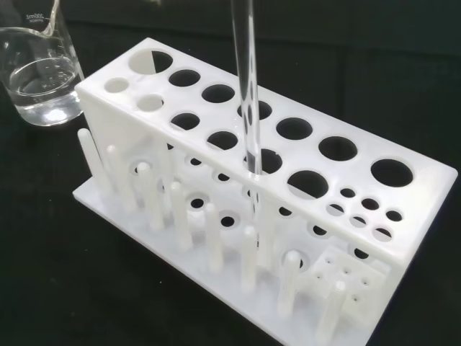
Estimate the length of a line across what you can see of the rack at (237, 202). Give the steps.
Real size ≈ 20.9 cm
Edges: (78, 132), (404, 272)
Size in pixels = √((404 - 78)² + (272 - 132)²) = 355 px
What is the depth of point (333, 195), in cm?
22.4
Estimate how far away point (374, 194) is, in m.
0.223
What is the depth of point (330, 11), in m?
0.511
